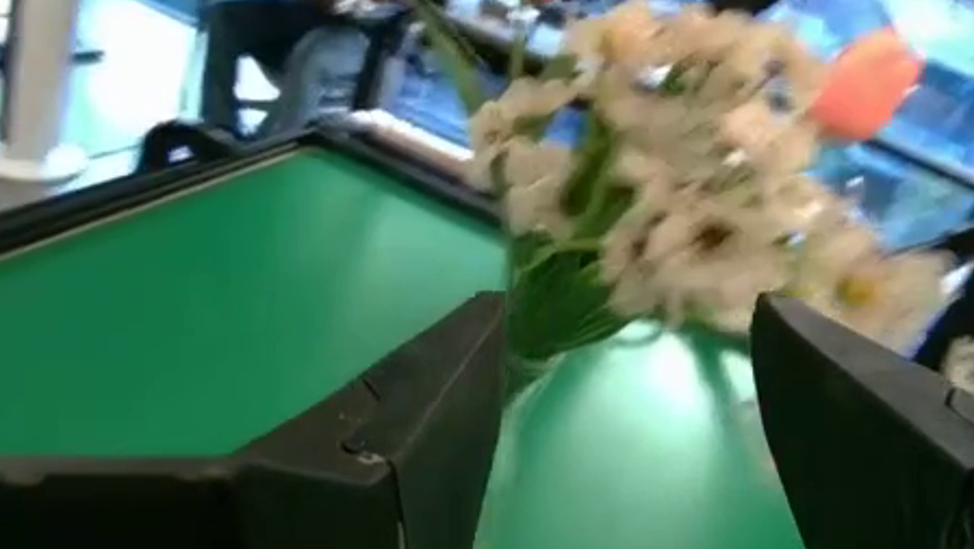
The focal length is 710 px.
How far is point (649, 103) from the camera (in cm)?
22.5
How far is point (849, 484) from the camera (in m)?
0.072
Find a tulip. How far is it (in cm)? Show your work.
Pixel: (875, 70)
Endpoints: (835, 58), (892, 114)
Size in the image = sqrt((892 - 835)^2 + (114 - 58)^2) = 80 px
Actual size: about 3.1 cm
Distance = focal length * actual size / size in the image = 710 * 3.1 / 80 = 27.5 cm
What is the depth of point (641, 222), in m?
0.191
